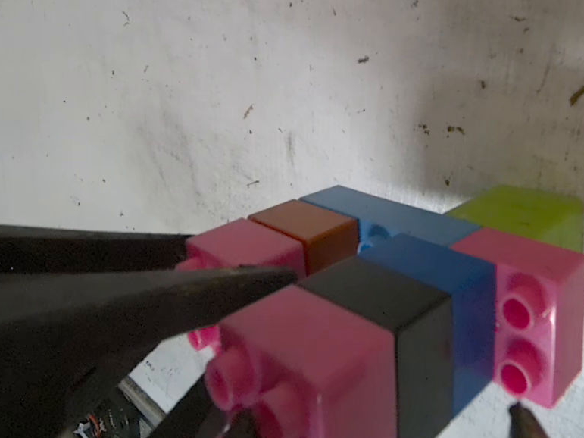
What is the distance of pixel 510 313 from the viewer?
0.122m

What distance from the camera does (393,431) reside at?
0.105 metres

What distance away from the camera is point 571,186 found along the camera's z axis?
0.505 feet

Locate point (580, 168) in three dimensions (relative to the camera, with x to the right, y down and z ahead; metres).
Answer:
(0.094, -0.015, 0.150)

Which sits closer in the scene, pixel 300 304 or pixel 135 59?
pixel 300 304

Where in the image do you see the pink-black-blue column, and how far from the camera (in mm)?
[382,353], 99 mm

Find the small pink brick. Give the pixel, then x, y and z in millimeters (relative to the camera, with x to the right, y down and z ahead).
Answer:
(544,314), at (61, 21, 117)

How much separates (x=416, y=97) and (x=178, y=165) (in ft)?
0.580

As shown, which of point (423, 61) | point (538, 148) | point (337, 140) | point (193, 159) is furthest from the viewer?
point (193, 159)

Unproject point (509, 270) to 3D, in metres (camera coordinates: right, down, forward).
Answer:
(0.054, 0.012, 0.121)

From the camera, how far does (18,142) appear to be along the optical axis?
0.504 meters

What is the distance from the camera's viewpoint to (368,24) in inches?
7.69

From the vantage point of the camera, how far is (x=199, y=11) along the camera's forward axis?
0.891 ft

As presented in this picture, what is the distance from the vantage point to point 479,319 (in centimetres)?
12.1

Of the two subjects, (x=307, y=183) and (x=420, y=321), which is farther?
(x=307, y=183)

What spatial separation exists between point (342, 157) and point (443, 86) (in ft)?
0.197

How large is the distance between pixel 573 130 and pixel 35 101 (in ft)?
1.409

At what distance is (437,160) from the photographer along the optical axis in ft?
0.622

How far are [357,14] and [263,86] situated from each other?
0.220ft
